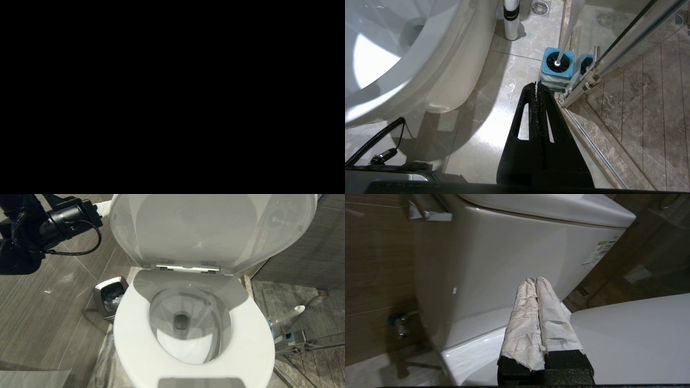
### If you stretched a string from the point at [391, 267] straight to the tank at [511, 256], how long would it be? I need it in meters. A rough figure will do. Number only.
0.35

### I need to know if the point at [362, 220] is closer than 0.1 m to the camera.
No

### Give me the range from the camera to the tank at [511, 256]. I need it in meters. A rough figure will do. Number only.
0.23

